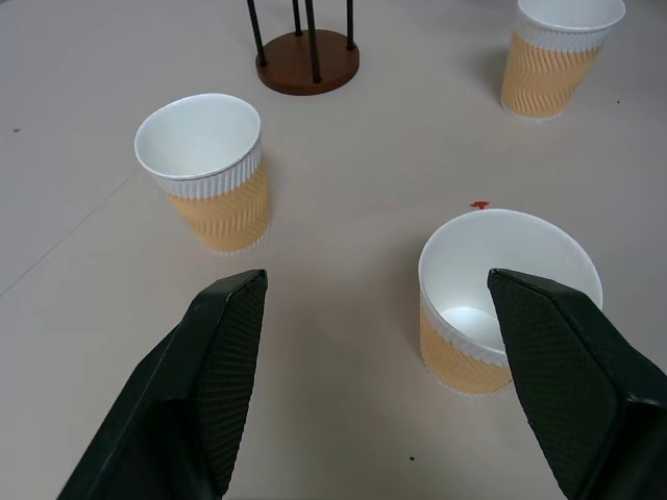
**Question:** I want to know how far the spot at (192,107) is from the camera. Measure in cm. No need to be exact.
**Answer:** 25 cm

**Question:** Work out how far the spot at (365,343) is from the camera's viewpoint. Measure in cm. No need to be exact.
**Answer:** 25 cm

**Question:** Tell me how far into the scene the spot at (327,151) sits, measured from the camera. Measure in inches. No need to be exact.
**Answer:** 13 in

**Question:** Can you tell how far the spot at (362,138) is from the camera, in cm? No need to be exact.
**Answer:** 35 cm

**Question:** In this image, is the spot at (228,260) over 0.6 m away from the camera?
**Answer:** no

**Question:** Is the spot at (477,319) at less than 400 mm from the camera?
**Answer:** yes

